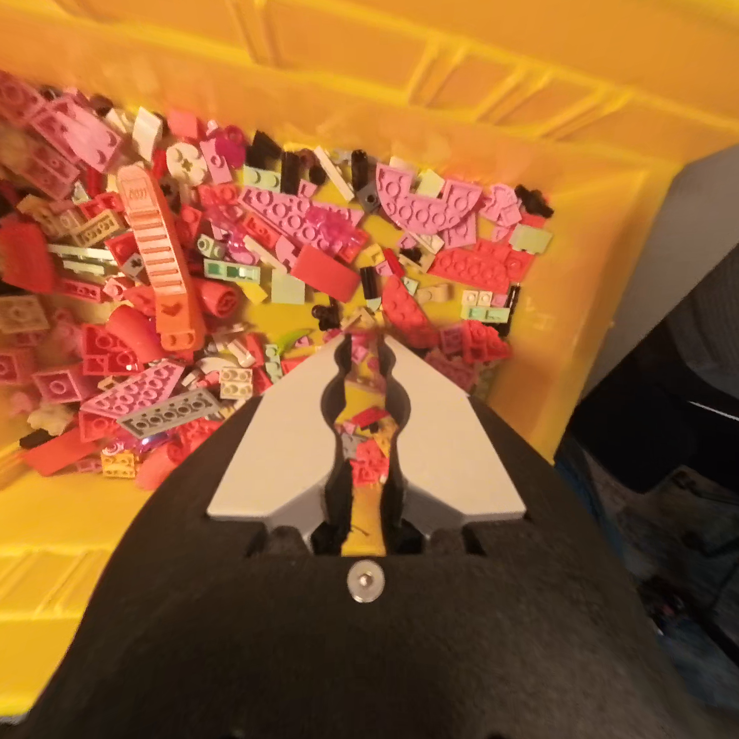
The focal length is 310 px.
**Next: depth of the surface at x=562, y=261 minus depth of the yellow bin at x=360, y=100. I need it in cm. Roughly is fine.**
about 5 cm

**What is the distance between the camera and the surface at x=657, y=597? I need it in cm. Roughly is fine.**
about 144 cm

**please estimate depth for the surface at x=209, y=276
I need it in cm. Roughly is fine.**
about 14 cm

**Compare the surface at x=397, y=528 with the surface at x=558, y=354: which one is closer to the camera?**
the surface at x=558, y=354

**Measure how far the yellow bin at x=360, y=100 and the surface at x=154, y=347 are from each other. I need it in cm. Roughly is fine.**
about 14 cm

**Quick one: depth of the surface at x=154, y=347? I need it in cm. Roughly is fine.**
about 15 cm

**What distance is the surface at x=252, y=148 from the camera at? I need it in cm. Roughly is fine.**
about 13 cm

